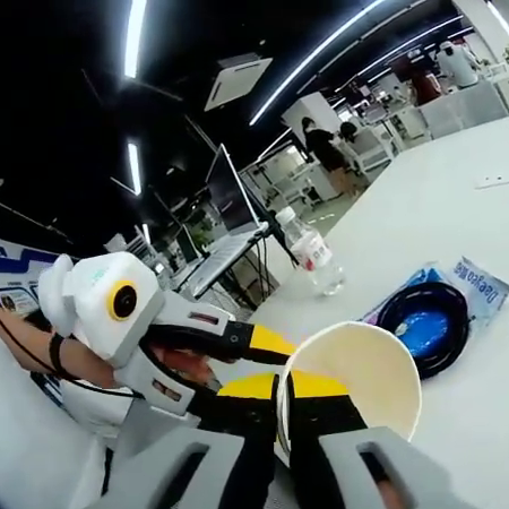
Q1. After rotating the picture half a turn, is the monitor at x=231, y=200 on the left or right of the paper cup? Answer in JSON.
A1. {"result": "right"}

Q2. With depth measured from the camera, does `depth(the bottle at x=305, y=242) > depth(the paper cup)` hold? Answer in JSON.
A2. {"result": "yes"}

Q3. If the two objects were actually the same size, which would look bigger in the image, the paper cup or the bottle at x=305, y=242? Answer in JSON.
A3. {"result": "the paper cup"}

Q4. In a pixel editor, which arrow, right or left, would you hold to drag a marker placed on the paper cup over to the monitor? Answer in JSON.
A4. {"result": "left"}

